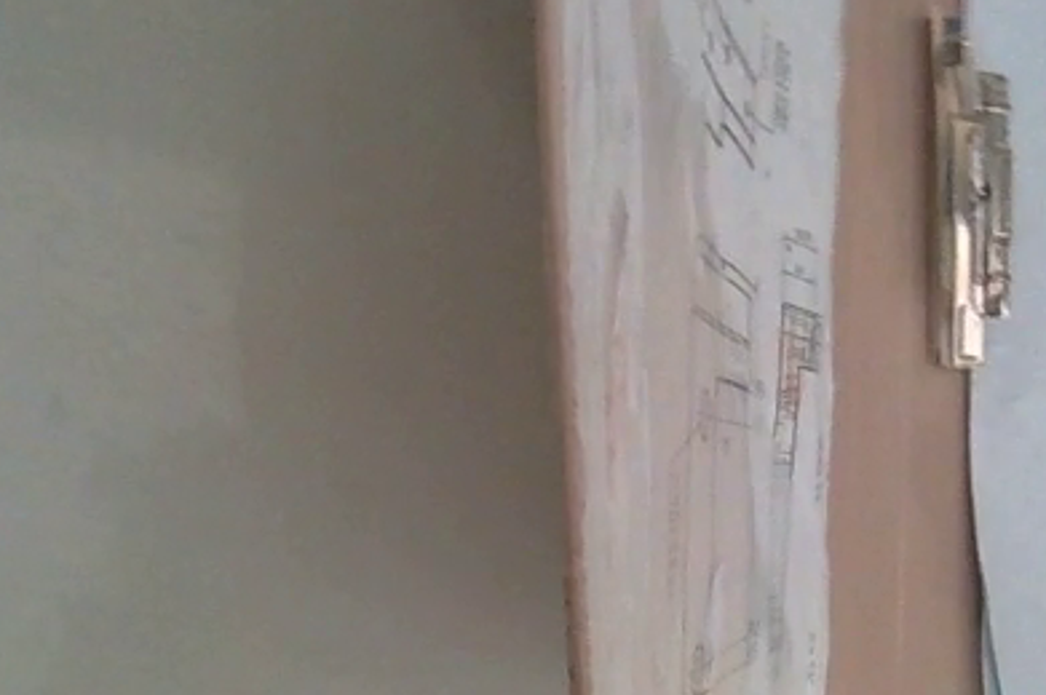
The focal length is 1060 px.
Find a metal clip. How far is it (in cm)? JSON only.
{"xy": [967, 201], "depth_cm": 28.9}
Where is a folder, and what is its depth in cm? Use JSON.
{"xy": [908, 490], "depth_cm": 28.5}
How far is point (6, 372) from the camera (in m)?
0.211
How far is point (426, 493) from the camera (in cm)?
24.1
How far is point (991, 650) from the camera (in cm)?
29.5
